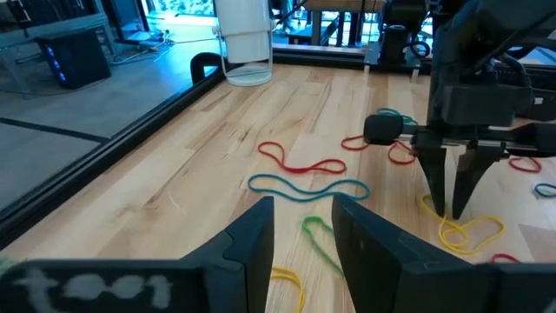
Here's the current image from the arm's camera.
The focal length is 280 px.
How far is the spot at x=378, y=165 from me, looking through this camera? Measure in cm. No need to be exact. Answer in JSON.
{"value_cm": 37}
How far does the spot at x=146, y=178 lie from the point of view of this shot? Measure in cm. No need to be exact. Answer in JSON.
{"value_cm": 36}
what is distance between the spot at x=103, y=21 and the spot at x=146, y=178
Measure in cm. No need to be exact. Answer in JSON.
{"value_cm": 369}
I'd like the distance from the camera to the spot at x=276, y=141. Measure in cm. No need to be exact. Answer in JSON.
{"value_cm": 43}
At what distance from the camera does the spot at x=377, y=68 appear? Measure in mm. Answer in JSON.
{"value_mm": 657}
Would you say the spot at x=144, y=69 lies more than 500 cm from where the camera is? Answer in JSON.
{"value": false}
